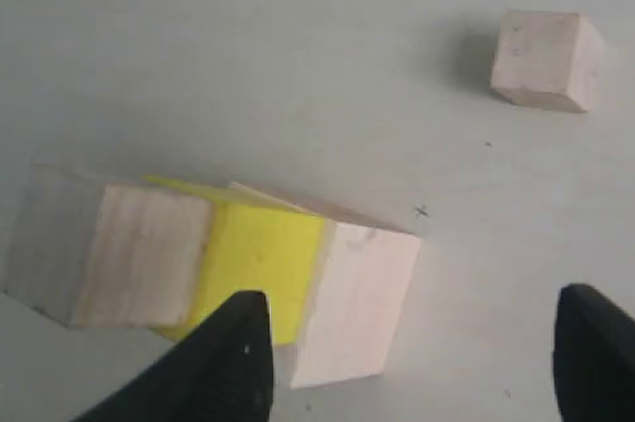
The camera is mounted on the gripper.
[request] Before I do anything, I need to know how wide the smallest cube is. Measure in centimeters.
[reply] 5.7 centimeters
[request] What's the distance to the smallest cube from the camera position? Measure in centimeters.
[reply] 30.0 centimeters
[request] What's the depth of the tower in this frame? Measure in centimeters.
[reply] 25.8 centimeters
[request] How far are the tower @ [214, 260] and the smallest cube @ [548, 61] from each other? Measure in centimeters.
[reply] 17.3 centimeters
